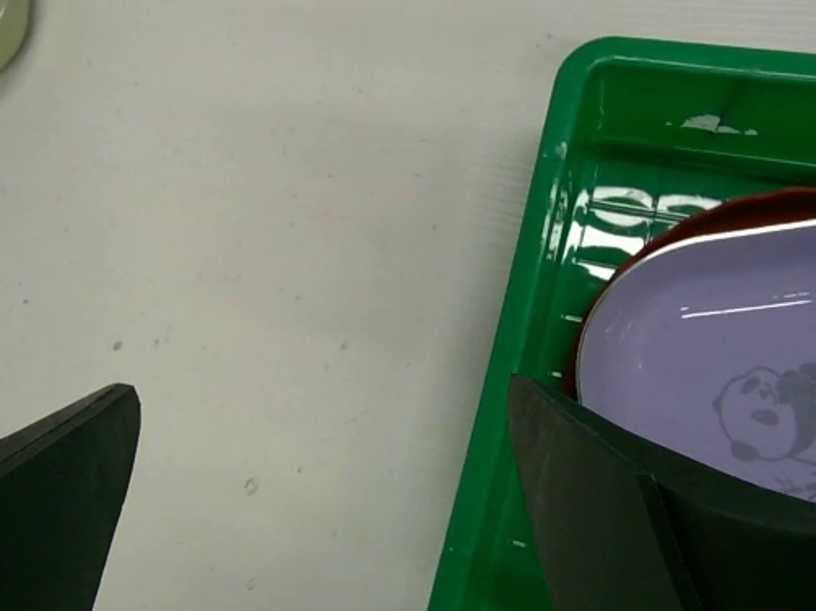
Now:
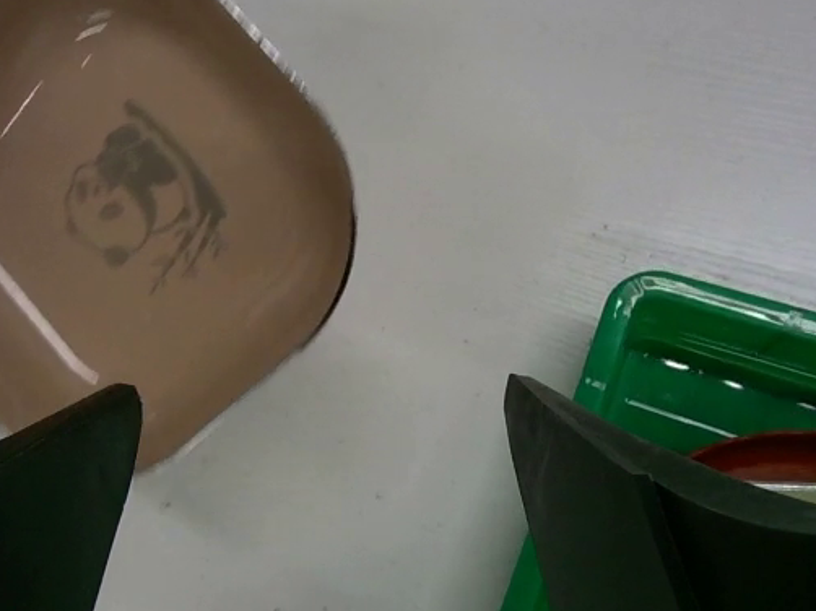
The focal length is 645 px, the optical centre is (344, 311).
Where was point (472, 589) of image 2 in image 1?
[448, 429]
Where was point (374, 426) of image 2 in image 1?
[328, 280]
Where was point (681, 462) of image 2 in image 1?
on the gripper
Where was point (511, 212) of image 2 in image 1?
[448, 36]
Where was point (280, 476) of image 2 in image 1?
[234, 348]
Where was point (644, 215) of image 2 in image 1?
[588, 18]
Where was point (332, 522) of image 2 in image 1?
[294, 386]
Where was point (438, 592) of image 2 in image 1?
[413, 438]
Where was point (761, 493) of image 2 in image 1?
on the gripper
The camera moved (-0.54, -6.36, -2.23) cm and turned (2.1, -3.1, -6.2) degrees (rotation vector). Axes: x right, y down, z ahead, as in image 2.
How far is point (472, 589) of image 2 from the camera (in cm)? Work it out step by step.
Same point in image 1: (448, 429)
Lens distortion: small
Corrected for the turn = (448, 429) rotated by (-2.1, 3.1, 6.2) degrees = (470, 468)
Disparity in y = 468 − 589 = -121 px
Pixels from centre = 468 − 311 = 157 px
Depth = (focal length × move down − pixels from centre × move ahead) / disparity = (645 × (-6.36) − 157 × (-2.23)) / (-121) = (-4102.2 − (-350.11)) / (-121) = -3752.09 / (-121) = 31.0 cm
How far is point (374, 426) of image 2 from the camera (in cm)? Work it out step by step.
Same point in image 1: (328, 280)
Lens distortion: small
Corrected for the turn = (328, 280) rotated by (-2.1, 3.1, 6.2) degrees = (365, 304)
Disparity in y = 304 − 426 = -122 px
Pixels from centre = 304 − 311 = -7 px
Depth = (focal length × move down − pixels from centre × move ahead) / disparity = (645 × (-6.36) − (-7) × (-2.23)) / (-122) = (-4102.2 − 15.61) / (-122) = -4117.81 / (-122) = 33.8 cm
